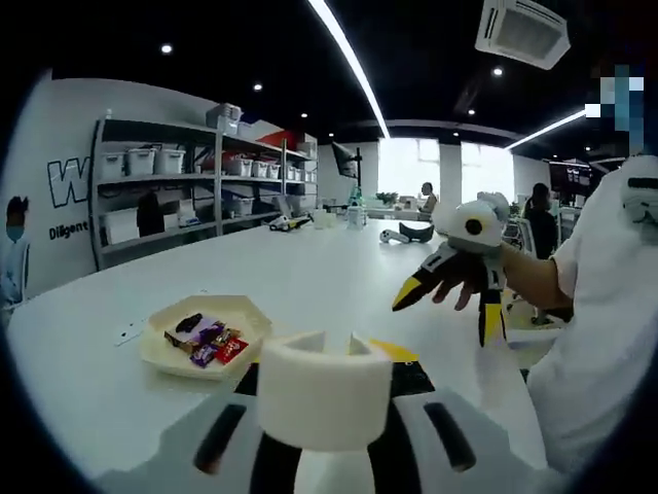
depth from camera for the tray located at (242, 309)
I need it in millimeters. -> around 338 millimeters
depth from camera for the wrapped food located at (206, 342)
I need it in millimeters. -> around 241 millimeters
depth from camera for the point at (263, 297)
I need it in millimeters. -> around 423 millimeters
depth from camera for the point at (266, 152)
I need it in millimeters. -> around 3336 millimeters
depth from camera for the point at (245, 361)
I need it in millimeters. -> around 225 millimeters
depth from camera for the point at (148, 259)
I need it in millimeters. -> around 633 millimeters
In this image, is the point at (247, 144) over 7000 millimeters away from the camera? (yes/no) -> no
